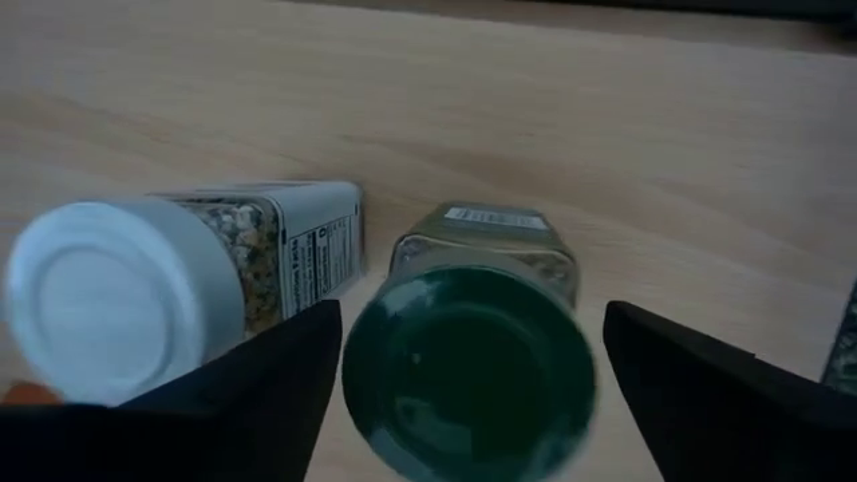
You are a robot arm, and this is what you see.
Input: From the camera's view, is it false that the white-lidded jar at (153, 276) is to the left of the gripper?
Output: no
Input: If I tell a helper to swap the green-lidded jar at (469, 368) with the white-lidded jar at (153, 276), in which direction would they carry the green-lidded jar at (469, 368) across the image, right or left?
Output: left
